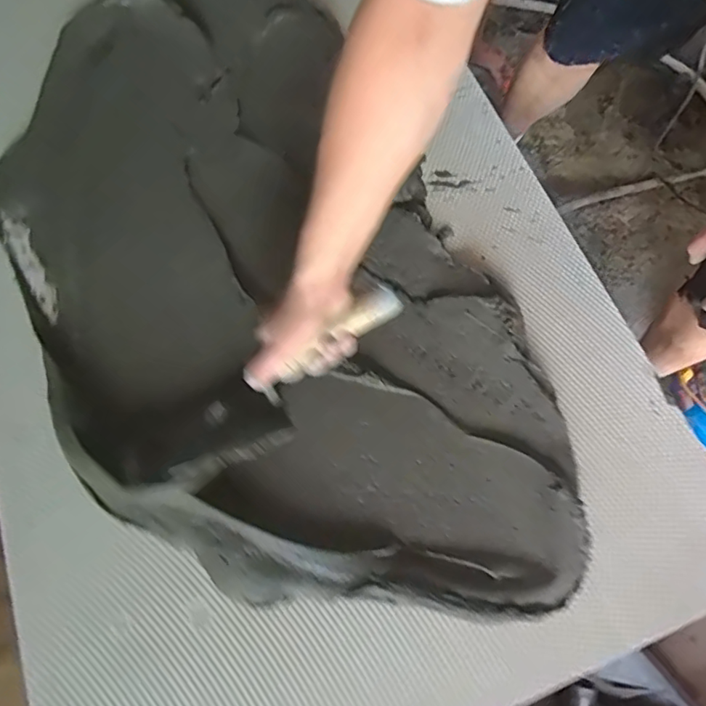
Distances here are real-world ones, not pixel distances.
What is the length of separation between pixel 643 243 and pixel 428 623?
96.0 centimetres

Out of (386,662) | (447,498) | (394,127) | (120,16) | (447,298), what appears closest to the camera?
(394,127)

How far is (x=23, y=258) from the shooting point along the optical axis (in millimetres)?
712

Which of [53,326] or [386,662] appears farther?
[53,326]

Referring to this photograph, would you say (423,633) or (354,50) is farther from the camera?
(423,633)

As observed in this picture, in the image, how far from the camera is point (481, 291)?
65.7 centimetres

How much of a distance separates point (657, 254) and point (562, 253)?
561mm

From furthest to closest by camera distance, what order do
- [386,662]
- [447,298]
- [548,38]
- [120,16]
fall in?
[120,16] > [548,38] > [447,298] > [386,662]

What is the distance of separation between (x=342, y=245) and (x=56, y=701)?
0.493 meters

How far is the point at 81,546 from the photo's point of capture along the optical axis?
541 mm

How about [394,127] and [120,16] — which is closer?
[394,127]

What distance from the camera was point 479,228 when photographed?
28.43 inches

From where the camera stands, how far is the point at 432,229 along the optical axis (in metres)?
0.707

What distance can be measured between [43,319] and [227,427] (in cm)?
29.5

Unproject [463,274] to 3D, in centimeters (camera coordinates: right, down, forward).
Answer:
(13.9, -9.8, 67.4)

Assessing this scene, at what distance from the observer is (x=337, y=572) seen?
1.796ft

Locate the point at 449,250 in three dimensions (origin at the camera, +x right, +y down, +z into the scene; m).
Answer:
(0.125, -0.131, 0.692)

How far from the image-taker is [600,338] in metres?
0.666

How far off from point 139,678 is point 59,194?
60.9 cm

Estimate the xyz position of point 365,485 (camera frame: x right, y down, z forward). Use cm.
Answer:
(1.4, 14.7, 59.6)

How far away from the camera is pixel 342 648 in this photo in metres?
0.537

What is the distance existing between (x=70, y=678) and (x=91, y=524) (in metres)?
0.138

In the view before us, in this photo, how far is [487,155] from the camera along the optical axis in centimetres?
77.0
